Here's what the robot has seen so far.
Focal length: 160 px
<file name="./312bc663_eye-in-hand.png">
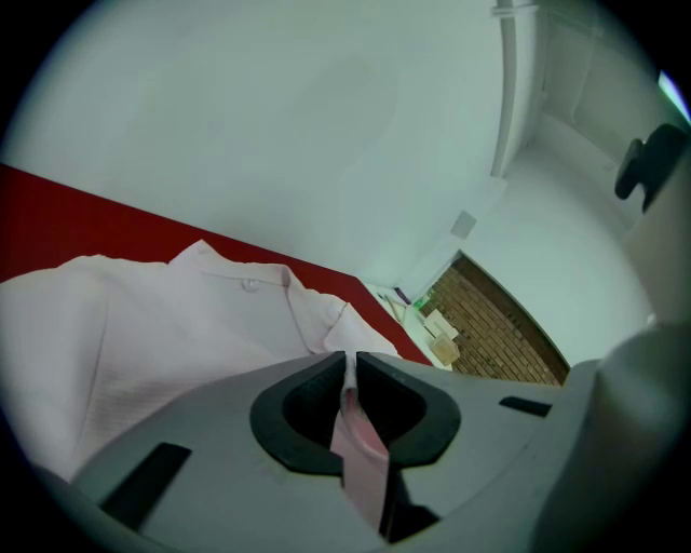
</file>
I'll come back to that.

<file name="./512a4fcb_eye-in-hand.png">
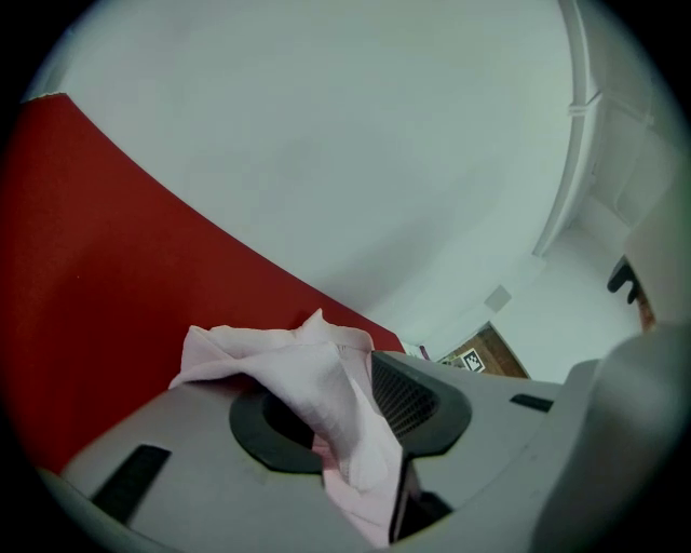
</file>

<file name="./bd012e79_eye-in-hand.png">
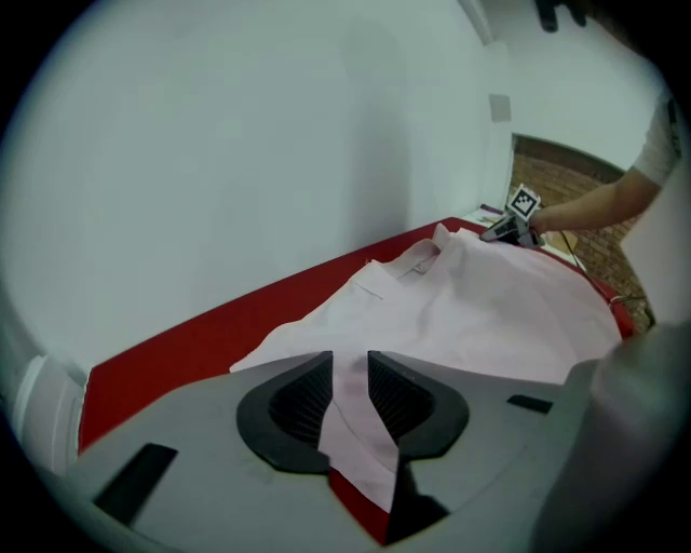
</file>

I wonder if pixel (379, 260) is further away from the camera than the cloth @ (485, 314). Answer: yes
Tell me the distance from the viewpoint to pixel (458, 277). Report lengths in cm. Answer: 25.1 cm
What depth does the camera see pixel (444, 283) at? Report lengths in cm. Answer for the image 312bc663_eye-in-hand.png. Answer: 142.5 cm
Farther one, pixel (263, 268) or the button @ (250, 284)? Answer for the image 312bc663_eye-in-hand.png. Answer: pixel (263, 268)
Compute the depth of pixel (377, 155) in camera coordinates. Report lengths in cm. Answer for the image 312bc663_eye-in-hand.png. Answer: 37.5 cm
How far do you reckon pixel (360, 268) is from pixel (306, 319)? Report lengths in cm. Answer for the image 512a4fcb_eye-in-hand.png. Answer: 16.5 cm
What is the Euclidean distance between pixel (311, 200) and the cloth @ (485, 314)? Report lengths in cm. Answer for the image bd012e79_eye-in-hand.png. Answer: 30.6 cm
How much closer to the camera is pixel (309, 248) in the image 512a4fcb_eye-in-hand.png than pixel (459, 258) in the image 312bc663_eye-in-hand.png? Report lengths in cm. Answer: 109.8 cm
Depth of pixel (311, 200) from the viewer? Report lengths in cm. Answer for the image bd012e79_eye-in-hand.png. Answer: 25.5 cm
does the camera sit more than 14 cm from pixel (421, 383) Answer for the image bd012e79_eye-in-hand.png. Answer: no
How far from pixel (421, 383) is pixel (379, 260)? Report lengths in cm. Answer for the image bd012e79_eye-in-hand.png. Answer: 27.5 cm
